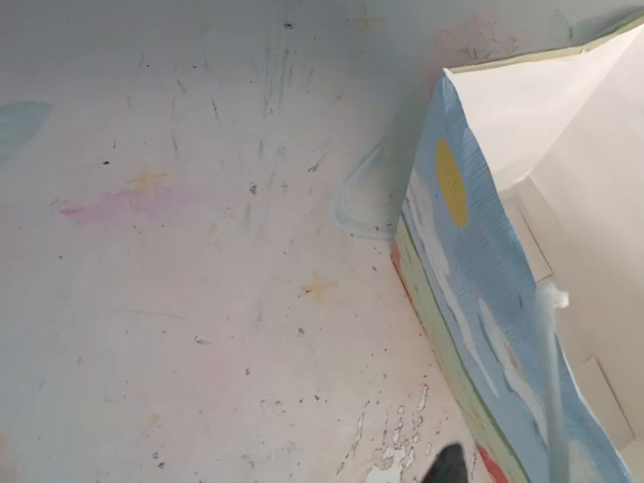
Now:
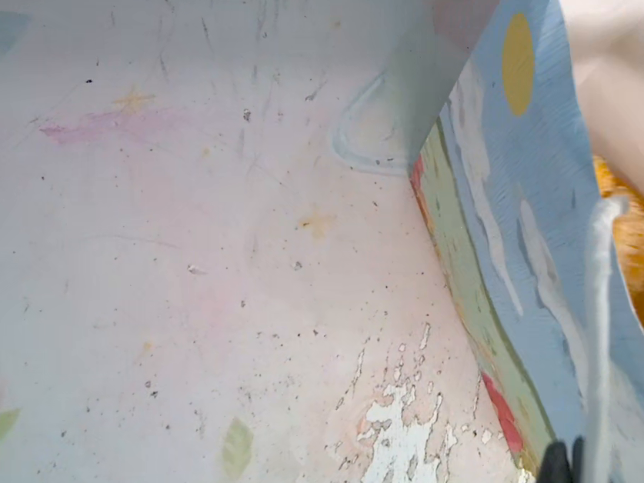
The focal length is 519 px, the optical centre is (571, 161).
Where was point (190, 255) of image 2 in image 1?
[197, 327]
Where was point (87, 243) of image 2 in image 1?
[100, 318]
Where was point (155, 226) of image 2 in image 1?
[164, 299]
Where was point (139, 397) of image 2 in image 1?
[147, 469]
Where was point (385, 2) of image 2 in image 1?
[383, 75]
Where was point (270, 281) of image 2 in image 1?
[273, 349]
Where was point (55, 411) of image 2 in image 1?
out of view
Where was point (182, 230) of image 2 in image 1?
[190, 302]
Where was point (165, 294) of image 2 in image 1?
[173, 365]
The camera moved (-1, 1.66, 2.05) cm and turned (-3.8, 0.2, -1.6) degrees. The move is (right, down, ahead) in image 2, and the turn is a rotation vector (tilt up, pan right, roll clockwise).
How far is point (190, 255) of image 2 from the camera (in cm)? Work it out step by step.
Match in image 1: (197, 327)
Lens distortion: small, but non-square pixels can throw off triangulation
Depth by eye ≈ 33.2 cm
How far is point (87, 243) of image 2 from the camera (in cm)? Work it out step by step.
Match in image 1: (100, 318)
Lens distortion: small, but non-square pixels can throw off triangulation
Depth by eye ≈ 31.7 cm
